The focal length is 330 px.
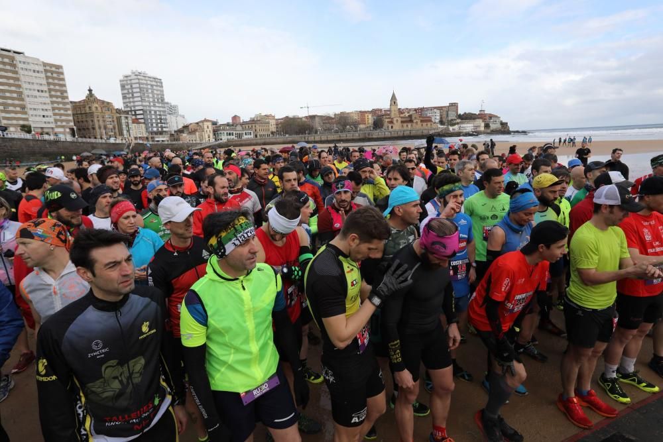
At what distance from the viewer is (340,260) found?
2443 mm

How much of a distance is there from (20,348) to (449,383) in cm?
569

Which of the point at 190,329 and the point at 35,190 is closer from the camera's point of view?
the point at 190,329

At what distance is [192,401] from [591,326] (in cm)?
416

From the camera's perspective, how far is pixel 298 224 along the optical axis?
376 cm

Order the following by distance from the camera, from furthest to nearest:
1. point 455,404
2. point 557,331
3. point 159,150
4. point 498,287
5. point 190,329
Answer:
1. point 159,150
2. point 557,331
3. point 455,404
4. point 498,287
5. point 190,329

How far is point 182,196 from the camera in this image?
19.5ft

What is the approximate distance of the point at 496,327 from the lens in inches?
122

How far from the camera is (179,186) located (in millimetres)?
5797

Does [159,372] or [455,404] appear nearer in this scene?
[159,372]

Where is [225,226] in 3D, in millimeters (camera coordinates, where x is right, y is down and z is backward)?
(-732, 37, -2287)

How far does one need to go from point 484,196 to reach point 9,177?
12209mm

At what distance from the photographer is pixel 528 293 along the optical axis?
325 centimetres

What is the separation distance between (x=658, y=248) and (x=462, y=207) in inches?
81.2

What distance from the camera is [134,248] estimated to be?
3.52 metres

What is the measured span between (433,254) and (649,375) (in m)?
3.68

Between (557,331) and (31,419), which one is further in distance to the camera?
(557,331)

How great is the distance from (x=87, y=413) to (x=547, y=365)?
481 centimetres

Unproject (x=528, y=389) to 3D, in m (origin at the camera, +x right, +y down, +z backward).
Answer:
(2.25, 1.94, -3.81)

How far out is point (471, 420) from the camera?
3.42m

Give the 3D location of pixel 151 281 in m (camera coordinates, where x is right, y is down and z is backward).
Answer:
(-1.56, 0.52, -2.88)

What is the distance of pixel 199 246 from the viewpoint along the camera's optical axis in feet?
10.3

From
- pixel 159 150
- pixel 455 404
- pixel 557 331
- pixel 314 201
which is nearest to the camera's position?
pixel 455 404
